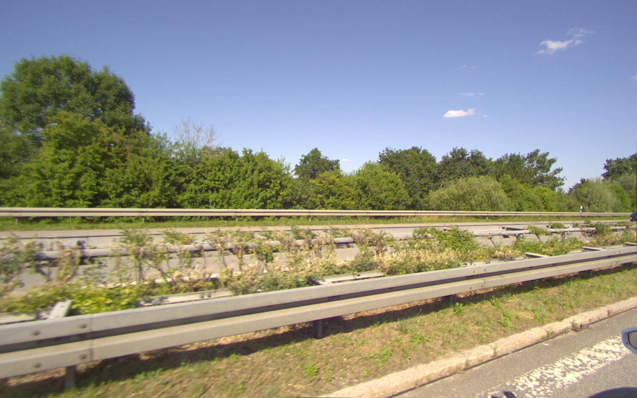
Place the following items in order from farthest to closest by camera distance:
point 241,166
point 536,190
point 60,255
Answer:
point 536,190 > point 241,166 > point 60,255

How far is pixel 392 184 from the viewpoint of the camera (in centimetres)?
2491

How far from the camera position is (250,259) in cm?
407

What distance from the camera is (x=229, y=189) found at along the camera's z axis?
18936 mm

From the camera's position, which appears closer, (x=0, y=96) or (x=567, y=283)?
(x=567, y=283)

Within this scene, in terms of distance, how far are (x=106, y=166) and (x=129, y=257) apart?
1487cm

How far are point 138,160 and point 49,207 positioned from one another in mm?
4389

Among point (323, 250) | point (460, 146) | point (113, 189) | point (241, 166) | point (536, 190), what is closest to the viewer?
point (323, 250)

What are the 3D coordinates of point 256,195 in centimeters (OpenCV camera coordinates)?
(-375, -34, 1900)

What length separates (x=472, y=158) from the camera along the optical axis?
51.8 m

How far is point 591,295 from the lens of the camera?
4982 millimetres

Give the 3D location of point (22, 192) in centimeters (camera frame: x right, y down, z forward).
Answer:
(-1243, -35, 1359)

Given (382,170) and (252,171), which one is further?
(382,170)

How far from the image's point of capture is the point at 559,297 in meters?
4.83

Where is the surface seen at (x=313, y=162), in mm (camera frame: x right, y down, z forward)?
(-1215, -5868, 51431)

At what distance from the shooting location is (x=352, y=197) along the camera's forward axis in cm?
2427

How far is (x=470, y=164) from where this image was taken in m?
51.8

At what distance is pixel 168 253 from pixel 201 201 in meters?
16.0

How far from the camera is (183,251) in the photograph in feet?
11.9

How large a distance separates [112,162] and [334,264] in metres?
16.4

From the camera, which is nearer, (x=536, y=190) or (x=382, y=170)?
(x=382, y=170)

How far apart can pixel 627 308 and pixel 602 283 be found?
799 millimetres

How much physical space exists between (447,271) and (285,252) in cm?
190
